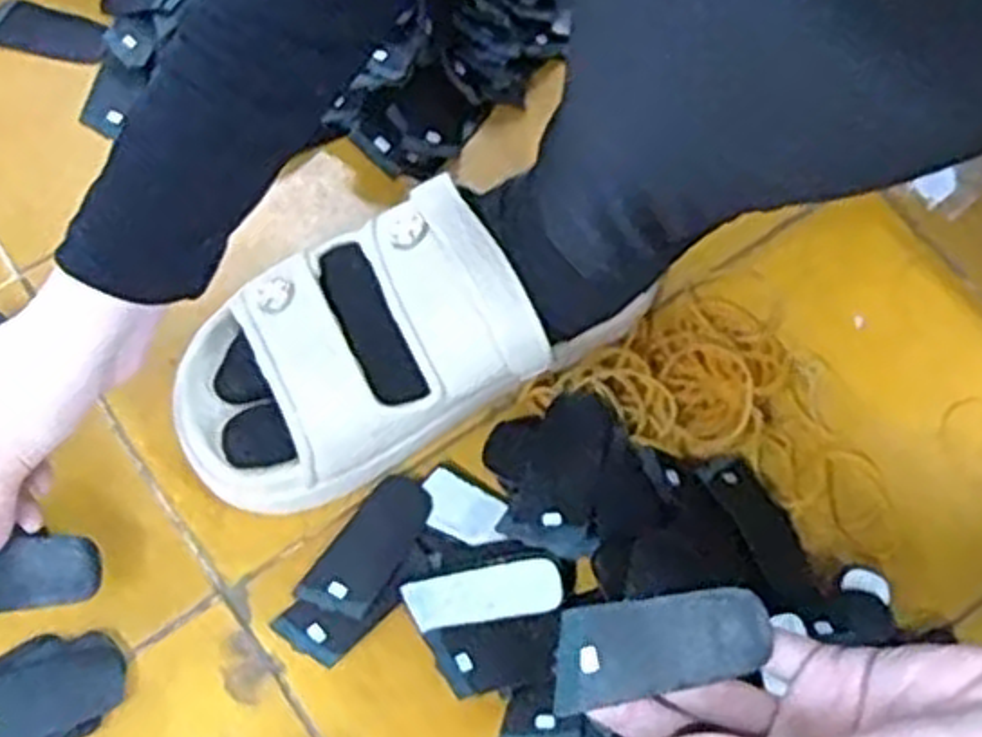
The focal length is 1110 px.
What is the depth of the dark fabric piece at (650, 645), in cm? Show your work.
Edges: (554, 665), (770, 621)
Physical size ≈ 7.3 cm
Size in pixels = √((770 - 554)² + (665 - 621)²) = 220 px
Depth = focal length × physical size / size in pixels = 1110 × 7.3 / 220 = 36.8 cm
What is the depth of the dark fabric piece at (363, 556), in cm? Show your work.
Edges: (420, 483), (320, 610)
Physical size ≈ 7.5 cm
Size in pixels = √((420 - 320)² + (610 - 483)²) = 162 px
Depth = focal length × physical size / size in pixels = 1110 × 7.5 / 162 = 51.4 cm
